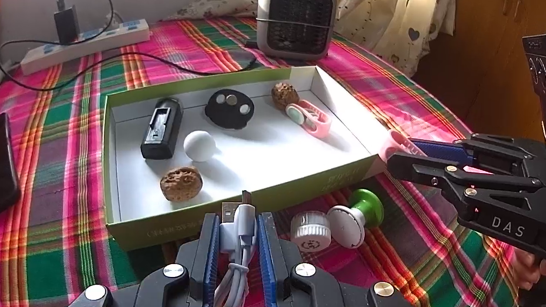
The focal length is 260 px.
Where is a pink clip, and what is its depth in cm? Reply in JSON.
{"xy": [303, 113], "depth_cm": 25.0}
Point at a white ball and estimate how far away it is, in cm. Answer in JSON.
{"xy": [199, 143], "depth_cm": 20.3}
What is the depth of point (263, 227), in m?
0.107
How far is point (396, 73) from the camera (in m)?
0.411
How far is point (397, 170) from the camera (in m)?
0.148
